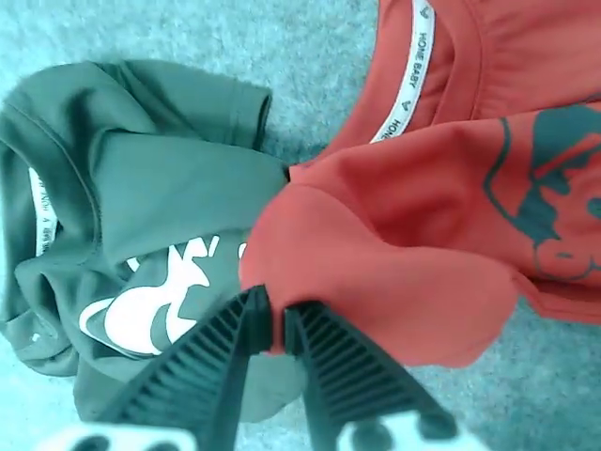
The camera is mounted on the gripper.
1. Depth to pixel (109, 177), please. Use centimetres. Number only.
21.5
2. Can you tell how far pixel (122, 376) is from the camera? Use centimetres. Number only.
20.4
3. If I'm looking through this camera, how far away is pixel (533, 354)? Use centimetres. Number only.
21.9
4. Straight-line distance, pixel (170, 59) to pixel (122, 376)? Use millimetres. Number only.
165
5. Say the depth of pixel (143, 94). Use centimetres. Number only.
22.2
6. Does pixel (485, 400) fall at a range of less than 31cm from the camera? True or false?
true
